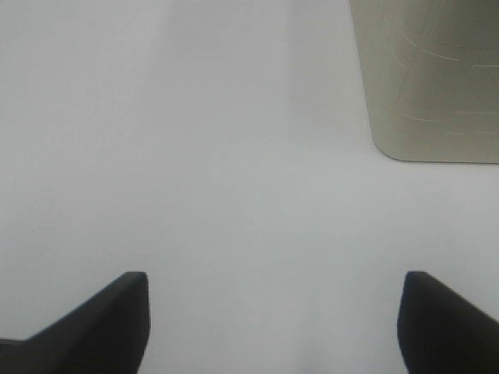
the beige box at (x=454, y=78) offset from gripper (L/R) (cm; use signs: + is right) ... +14.5
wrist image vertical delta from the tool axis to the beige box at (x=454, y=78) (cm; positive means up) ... +3.4
